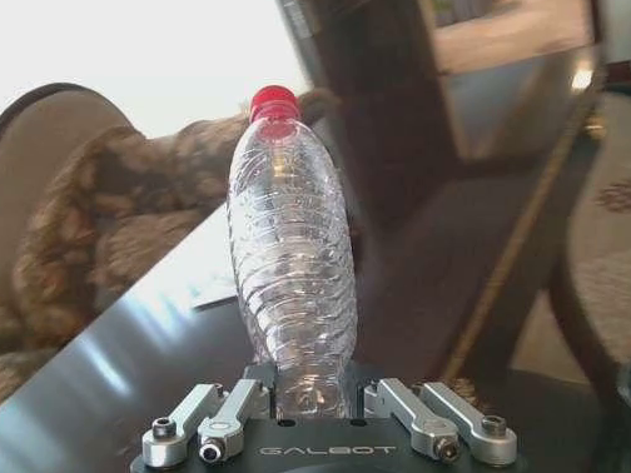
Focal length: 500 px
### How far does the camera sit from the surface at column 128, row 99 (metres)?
2.055 m.

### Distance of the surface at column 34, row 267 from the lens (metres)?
1.433 m.

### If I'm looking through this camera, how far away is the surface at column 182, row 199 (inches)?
69.1 in.

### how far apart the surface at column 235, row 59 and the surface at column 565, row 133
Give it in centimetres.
215.1 cm.

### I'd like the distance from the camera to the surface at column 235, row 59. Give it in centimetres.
248.2 cm.

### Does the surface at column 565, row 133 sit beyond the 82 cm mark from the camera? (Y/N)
N.

